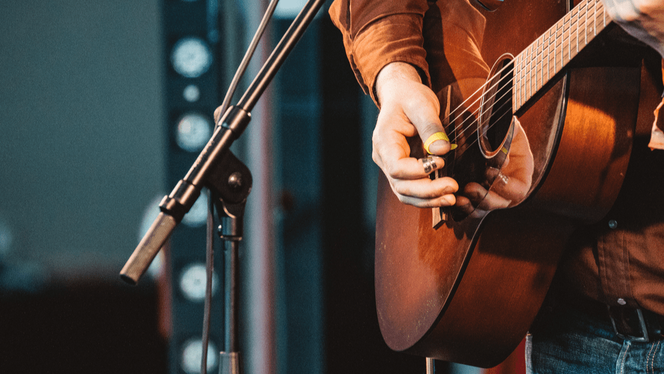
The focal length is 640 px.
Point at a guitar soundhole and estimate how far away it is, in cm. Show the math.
Position in the image: (496, 109)
Edge pixels: (488, 157), (506, 56)
Span in the image = √((506 − 488)² + (157 − 56)²) = 103 px
True span ≈ 10.0 cm
Distance from the camera = focal length × true span ÷ span in the image = 640 × 10.0 ÷ 103 = 62.1 cm
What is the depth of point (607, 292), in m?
0.555
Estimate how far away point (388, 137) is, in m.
0.633
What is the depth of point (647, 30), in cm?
43.2
